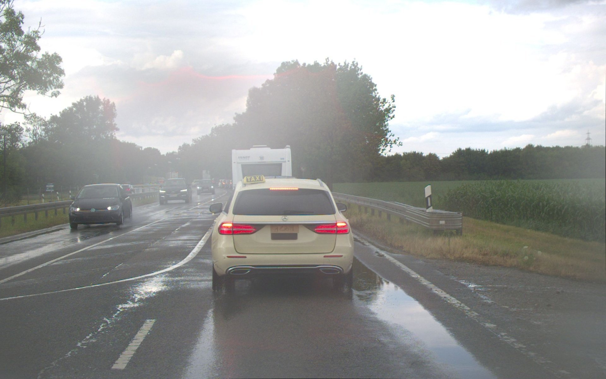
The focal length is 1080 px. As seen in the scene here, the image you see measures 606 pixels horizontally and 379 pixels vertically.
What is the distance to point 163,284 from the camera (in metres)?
15.5

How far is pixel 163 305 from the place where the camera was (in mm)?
12704

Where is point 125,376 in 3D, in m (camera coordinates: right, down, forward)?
(-1.34, 1.45, 8.24)

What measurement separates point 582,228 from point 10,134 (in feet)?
113

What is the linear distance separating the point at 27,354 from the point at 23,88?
43.3 meters

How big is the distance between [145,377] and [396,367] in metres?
1.97

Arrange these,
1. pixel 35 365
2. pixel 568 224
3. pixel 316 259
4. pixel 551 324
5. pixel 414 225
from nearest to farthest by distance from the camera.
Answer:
pixel 35 365 < pixel 551 324 < pixel 316 259 < pixel 414 225 < pixel 568 224

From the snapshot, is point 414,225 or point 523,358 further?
point 414,225

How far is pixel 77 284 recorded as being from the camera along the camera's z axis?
1564 cm

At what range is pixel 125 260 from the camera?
1995cm

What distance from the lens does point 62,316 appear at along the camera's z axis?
39.0 feet

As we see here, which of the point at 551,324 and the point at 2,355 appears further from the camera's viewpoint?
the point at 551,324

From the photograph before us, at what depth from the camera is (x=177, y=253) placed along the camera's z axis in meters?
21.5

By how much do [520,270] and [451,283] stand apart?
2620 millimetres

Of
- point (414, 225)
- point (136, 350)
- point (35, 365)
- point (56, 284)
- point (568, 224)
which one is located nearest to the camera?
point (35, 365)

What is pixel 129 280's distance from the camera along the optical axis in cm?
1609

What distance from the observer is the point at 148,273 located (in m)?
17.1

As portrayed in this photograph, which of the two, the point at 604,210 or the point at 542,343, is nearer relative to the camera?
the point at 542,343

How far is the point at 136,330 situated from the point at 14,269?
345 inches

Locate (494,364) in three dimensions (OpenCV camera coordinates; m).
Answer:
(1.55, 1.42, 8.66)

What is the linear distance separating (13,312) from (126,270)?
5.24 metres

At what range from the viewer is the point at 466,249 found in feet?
64.5

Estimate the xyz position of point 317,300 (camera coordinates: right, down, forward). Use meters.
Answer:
(0.20, 1.37, 13.05)
